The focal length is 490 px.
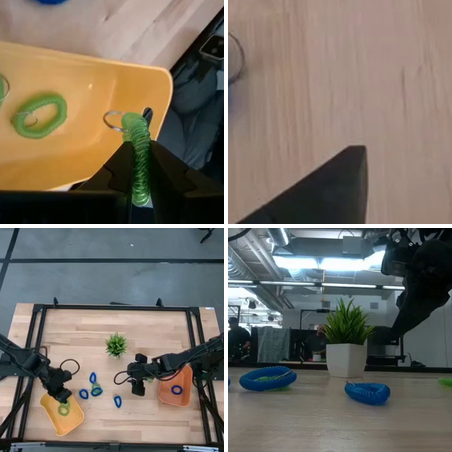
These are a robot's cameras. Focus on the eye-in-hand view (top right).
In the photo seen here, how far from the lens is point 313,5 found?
0.652ft

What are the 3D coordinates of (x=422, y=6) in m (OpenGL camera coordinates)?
(0.033, 0.041, -0.190)

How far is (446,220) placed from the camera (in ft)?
0.56

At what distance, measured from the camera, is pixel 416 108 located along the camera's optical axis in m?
0.18

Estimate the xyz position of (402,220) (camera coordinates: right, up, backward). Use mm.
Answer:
(23, -38, -175)

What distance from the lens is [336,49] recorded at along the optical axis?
0.19m

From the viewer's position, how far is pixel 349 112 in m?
0.19

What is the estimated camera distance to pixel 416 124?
181 mm

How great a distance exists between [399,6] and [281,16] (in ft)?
0.15

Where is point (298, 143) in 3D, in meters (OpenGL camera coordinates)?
(-0.015, -0.011, -0.188)

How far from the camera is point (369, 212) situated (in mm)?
178

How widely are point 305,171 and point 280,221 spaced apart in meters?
0.11

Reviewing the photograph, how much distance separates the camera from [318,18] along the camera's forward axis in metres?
0.20

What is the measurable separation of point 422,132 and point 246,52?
2.97 inches

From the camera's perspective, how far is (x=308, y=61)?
7.65 inches
